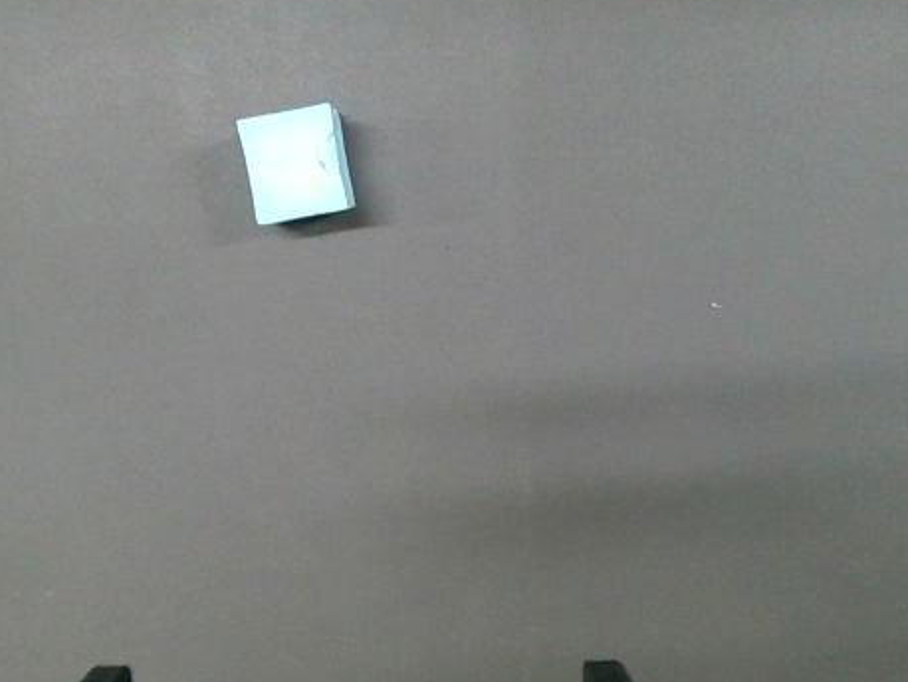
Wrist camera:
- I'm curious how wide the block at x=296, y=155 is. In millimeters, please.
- 61 mm
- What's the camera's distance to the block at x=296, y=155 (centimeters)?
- 46.6 cm
